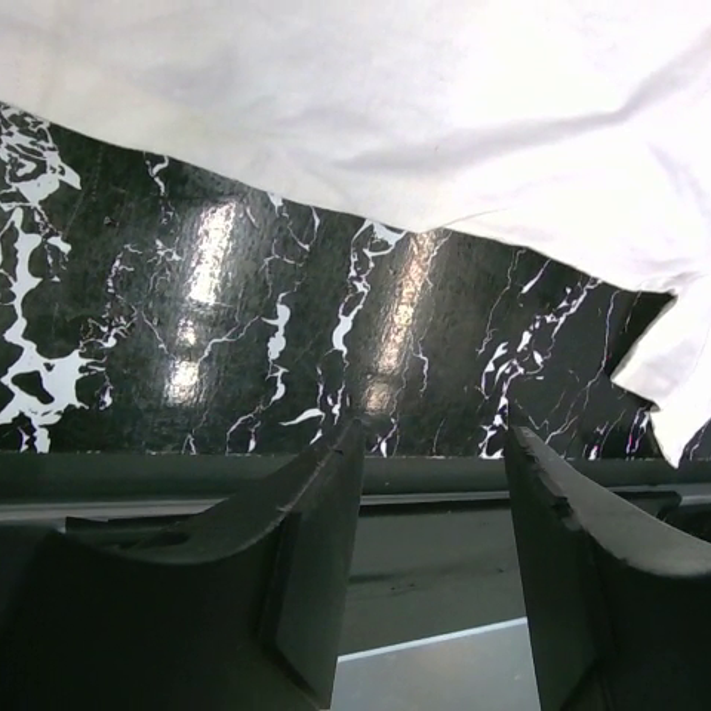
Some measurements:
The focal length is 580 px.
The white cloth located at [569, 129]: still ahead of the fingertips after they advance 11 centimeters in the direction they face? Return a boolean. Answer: True
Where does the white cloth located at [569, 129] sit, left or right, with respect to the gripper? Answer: Right, as far as I can tell.
